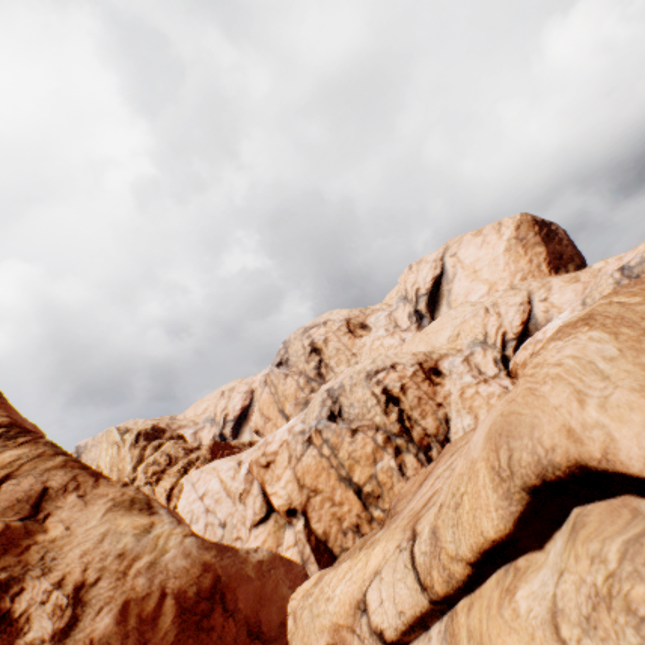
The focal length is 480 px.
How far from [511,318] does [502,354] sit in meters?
3.89

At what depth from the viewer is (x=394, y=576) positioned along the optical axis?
1248 centimetres

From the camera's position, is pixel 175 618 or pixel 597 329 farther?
pixel 175 618

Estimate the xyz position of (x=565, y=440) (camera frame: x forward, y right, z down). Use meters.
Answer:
(8.46, 4.49, 2.17)

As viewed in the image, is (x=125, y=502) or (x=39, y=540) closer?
(x=39, y=540)

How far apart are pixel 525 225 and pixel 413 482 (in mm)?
66414

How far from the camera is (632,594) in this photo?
7.21 meters

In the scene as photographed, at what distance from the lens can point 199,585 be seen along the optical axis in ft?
70.8

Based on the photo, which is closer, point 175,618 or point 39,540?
point 175,618

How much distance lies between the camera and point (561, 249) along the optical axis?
72840mm

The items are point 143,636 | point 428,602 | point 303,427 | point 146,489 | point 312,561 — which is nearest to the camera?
point 428,602

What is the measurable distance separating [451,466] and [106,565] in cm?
1571

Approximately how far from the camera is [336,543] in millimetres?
42743

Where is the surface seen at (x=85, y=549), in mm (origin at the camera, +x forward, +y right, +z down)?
(22409, -9888, 9615)

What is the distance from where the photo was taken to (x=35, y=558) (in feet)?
72.0

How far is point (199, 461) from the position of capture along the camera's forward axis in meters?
70.6

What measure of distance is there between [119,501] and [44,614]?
5806mm

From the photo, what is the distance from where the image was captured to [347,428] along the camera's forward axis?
1715 inches

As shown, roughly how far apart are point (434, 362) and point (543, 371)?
39027 millimetres

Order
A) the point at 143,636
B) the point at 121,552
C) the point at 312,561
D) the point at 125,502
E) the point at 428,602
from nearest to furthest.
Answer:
the point at 428,602 < the point at 143,636 < the point at 121,552 < the point at 125,502 < the point at 312,561

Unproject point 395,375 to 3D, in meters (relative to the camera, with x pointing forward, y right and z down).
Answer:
(45.45, 7.17, 5.04)

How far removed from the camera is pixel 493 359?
46.2m

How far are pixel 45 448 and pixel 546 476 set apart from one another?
26811mm
